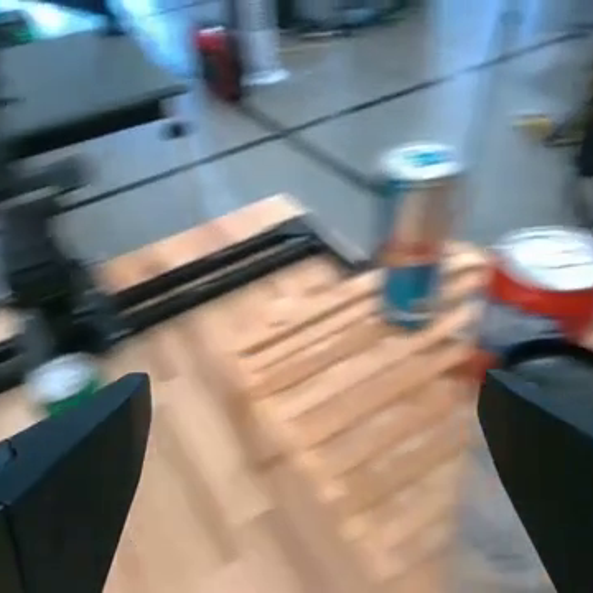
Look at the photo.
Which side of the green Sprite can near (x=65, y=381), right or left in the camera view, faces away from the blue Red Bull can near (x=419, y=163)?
left
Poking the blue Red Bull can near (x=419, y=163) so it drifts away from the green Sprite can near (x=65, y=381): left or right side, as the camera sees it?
left
